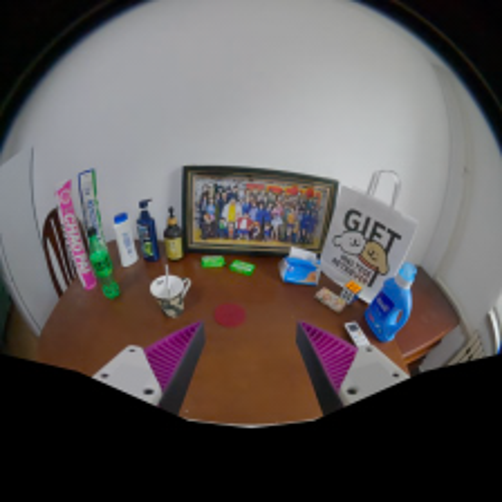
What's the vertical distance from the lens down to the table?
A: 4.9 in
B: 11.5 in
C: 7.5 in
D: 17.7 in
D

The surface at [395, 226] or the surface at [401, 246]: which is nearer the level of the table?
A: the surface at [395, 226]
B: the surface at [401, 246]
B

